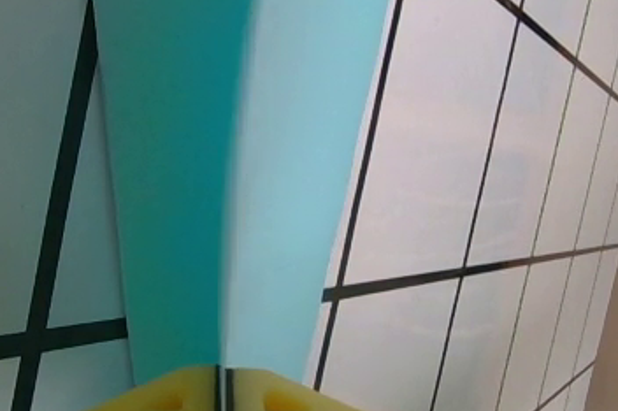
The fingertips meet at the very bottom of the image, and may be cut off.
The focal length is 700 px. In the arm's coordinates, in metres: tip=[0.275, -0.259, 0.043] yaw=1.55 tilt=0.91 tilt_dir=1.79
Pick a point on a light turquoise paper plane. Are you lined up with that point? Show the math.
Light turquoise paper plane: at (239, 0)
Where the gripper would land if it went straight down: (63, 323)
Gap right in the picture: about 0.044 m
Gap up in the picture: about 0.050 m
Picture right, in the arm's axes = (cos(yaw), sin(yaw)) = (cos(1.55), sin(1.55)) = (0.021, 1.000)
Picture up, in the arm's axes = (-sin(yaw), cos(yaw)) = (-1.000, 0.021)
Move = gap right * picture right + gap up * picture up = 0.044 * (0.021, 1.000) + 0.050 * (-1.000, 0.021) = (-0.049, 0.045) m
New position = tip + move = (0.275, -0.259) + (-0.049, 0.045) = (0.226, -0.214) m
Distance to move = sqrt((-0.049)^2 + 0.045^2) = 0.067 m
Lined up (within 0.02 m)? 0.067 >= 0.02, so no
